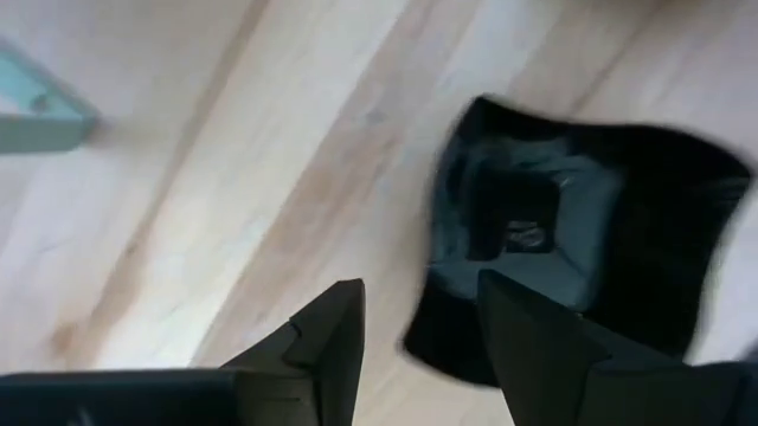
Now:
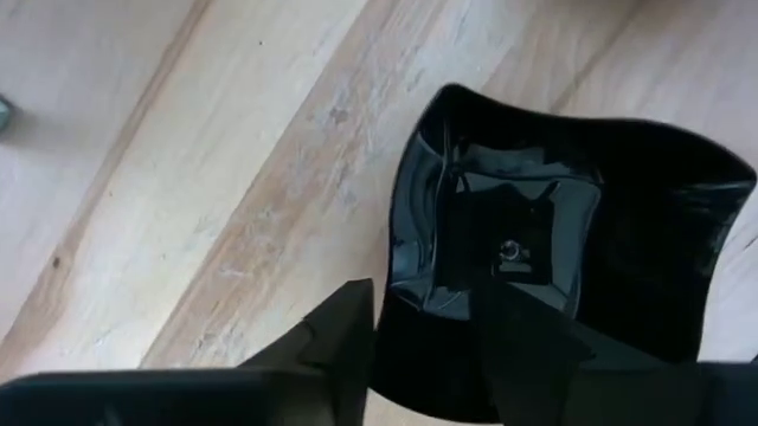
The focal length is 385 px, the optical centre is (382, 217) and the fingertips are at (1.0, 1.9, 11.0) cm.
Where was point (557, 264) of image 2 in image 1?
[576, 250]
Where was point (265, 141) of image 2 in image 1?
[310, 142]
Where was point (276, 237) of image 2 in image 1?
[321, 226]
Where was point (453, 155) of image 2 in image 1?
[481, 156]
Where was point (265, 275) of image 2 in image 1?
[312, 260]
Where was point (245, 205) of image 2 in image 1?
[292, 199]
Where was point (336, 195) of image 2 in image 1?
[375, 188]
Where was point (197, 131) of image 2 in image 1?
[249, 133]
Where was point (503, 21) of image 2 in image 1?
[529, 27]
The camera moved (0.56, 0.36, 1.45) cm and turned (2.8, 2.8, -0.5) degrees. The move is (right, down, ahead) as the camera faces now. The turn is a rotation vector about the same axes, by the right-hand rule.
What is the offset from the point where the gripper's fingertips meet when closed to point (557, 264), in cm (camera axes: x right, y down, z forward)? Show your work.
Same point in image 1: (576, 250)
Lens distortion: small
Corrected for the turn = (576, 250) rotated by (-2.8, -2.8, 0.5) degrees = (554, 270)
Shift in y = 270 - 264 = 6 px, too small to triangulate
Estimated depth ≈ 11.3 cm
Right of the camera = (x - centre x) * depth / focal length = (557 - 382) * 11.3 / 385 = 5.1 cm
Down from the camera = (y - centre y) * depth / focal length = (264 - 217) * 11.3 / 385 = 1.4 cm
Offset = (right, down, depth) - fingertips = (5.1, 1.4, 11.3) - (1.0, 1.9, 11.0) = (4.1, -0.5, 0.3) cm
Is that point where the fingertips would close? maybe
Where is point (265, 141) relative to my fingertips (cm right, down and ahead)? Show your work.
Same point in image 1: (310, 142)
Lens distortion: small
Corrected for the turn = (310, 142) rotated by (-2.8, -2.8, 0.5) degrees = (292, 160)
Shift in x = 292 - 265 = 27 px
Pixels from centre = 292 - 382 = -90 px
Depth = (focal length * move right - pixels from centre * move ahead) / shift = (385 * 0.56 - (-90) * 1.45) / 27 = (215.6 - (-130.5)) / 27 = 346.1 / 27 = 12.8 cm
Right of the camera = (x - centre x) * depth / focal length = (265 - 382) * 12.8 / 385 = -3.9 cm
Down from the camera = (y - centre y) * depth / focal length = (141 - 217) * 12.8 / 385 = -2.5 cm
Offset = (right, down, depth) - fingertips = (-3.9, -2.5, 12.8) - (1.0, 1.9, 11.0) = (-4.9, -4.4, 1.8) cm
Is that point where the fingertips would close? no
